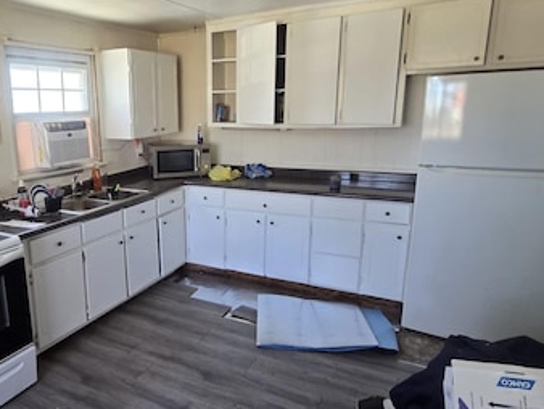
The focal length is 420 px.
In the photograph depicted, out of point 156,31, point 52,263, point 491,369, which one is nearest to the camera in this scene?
point 491,369

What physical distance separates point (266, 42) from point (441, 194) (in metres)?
1.72

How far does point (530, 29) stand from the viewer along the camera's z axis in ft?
9.69

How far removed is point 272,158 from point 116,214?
159cm

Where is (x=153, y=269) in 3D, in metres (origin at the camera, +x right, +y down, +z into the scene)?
(-0.99, 0.54, 3.34)

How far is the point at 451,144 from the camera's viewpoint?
2.75m

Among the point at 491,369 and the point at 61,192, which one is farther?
the point at 61,192

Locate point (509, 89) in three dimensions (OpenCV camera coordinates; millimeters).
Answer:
(1223, -617, 2613)

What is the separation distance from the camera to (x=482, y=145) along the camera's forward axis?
2.70 meters

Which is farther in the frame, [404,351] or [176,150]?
[176,150]

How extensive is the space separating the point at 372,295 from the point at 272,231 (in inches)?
34.5

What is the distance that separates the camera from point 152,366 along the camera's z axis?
243 centimetres

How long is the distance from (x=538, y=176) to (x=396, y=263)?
1.00 metres

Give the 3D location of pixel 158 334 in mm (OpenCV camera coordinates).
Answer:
(-793, 889, 2783)

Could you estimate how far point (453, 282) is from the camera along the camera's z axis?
2904mm

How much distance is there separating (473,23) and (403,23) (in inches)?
16.2

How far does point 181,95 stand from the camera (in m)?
4.10

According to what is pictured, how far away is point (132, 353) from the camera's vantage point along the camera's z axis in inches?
99.8

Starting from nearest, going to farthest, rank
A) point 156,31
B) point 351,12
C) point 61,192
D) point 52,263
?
point 52,263, point 61,192, point 351,12, point 156,31

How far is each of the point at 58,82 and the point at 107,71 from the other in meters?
0.45

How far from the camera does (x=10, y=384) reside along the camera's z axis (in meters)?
1.98

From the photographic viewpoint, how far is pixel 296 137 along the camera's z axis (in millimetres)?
3809

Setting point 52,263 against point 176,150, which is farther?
point 176,150
